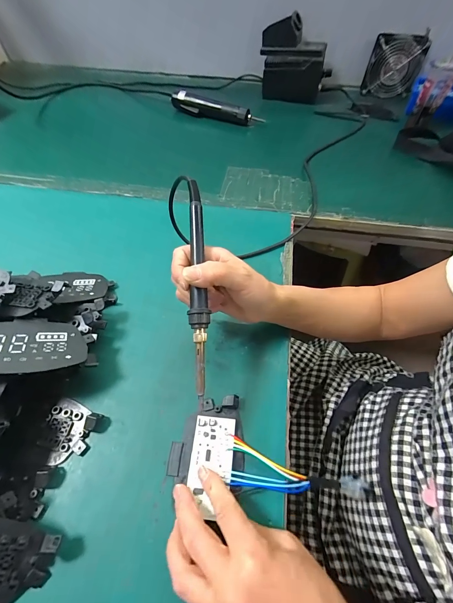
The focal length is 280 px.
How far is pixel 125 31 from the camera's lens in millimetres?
936

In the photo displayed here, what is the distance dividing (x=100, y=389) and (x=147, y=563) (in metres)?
0.158

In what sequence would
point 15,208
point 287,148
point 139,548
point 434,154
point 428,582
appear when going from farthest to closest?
1. point 287,148
2. point 434,154
3. point 15,208
4. point 428,582
5. point 139,548

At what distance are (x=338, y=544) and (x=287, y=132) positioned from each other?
762mm

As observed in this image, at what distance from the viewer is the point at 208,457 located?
0.260 metres

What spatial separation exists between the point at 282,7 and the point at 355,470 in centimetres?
90.8

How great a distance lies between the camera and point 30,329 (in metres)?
0.280

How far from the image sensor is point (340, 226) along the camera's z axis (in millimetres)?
477

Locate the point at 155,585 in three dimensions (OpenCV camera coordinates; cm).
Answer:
(-5.6, 22.6, 22.0)

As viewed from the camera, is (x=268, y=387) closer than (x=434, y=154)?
Yes

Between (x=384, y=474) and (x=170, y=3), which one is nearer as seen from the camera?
(x=384, y=474)

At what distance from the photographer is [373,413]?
386 millimetres

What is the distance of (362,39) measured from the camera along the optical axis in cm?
74.3

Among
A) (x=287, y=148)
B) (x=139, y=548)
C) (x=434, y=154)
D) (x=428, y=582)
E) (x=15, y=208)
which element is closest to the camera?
(x=139, y=548)

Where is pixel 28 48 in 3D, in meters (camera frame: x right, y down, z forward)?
(-0.646, -0.829, 0.906)

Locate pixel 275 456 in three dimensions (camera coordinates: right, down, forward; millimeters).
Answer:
(47, 148, 265)

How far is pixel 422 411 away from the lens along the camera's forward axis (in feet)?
1.056

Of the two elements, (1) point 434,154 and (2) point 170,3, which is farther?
(2) point 170,3

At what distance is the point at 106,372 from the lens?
31.2cm

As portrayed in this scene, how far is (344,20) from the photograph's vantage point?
2.169 ft

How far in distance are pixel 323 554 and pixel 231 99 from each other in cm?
97.2

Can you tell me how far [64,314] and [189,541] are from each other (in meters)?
0.261

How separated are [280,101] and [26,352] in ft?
2.605
